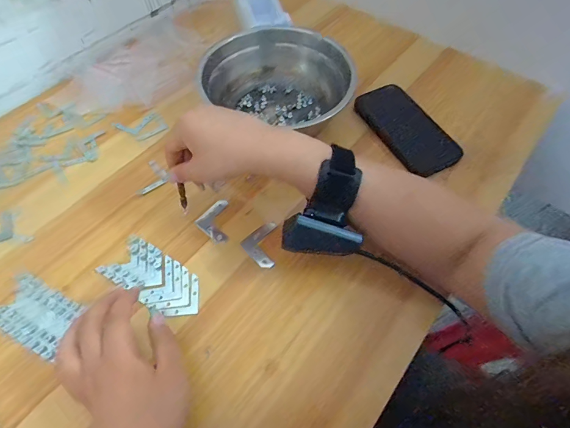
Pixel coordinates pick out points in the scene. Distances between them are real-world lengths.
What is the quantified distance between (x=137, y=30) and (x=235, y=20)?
0.160m

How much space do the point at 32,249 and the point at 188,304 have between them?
0.604 feet

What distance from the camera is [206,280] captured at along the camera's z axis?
0.355 metres

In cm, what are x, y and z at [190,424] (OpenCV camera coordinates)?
(-7.1, 15.9, 26.0)

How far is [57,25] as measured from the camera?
48.2 centimetres

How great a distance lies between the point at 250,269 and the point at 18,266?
0.241 meters

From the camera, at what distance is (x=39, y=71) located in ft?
1.624

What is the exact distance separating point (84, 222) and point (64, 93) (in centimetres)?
22.8

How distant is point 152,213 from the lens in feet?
1.308

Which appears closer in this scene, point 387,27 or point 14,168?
point 14,168

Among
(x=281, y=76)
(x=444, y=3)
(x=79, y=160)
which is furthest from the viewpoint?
(x=281, y=76)

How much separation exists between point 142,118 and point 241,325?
312mm

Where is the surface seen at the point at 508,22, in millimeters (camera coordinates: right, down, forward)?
(185, -158, 287)

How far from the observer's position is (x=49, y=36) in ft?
1.581

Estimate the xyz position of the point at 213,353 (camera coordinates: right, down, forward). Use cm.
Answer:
(-6.6, 13.0, 32.0)

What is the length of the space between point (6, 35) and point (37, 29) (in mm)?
40

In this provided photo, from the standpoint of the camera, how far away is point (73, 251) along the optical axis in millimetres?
371

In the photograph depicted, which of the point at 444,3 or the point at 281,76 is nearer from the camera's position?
the point at 444,3

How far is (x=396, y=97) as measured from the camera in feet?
1.547

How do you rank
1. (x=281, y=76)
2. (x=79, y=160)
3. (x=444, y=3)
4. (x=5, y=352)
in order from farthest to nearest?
(x=281, y=76) > (x=79, y=160) > (x=444, y=3) > (x=5, y=352)

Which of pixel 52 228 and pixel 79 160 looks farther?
pixel 79 160

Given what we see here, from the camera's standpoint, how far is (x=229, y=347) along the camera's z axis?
32.6 cm

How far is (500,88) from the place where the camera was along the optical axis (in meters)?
0.442
